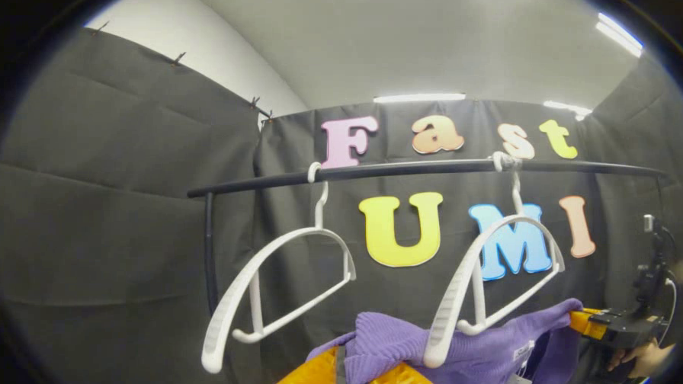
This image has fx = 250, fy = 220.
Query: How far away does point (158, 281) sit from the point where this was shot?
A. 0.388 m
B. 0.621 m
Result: B
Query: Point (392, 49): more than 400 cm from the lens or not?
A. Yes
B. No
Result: B
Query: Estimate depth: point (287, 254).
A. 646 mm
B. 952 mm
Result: B
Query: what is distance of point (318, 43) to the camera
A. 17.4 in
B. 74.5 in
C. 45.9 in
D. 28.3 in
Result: B
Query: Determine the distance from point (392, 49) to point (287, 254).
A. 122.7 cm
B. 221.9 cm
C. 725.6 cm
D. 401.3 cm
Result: B
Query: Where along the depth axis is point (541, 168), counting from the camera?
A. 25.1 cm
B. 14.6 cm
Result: A
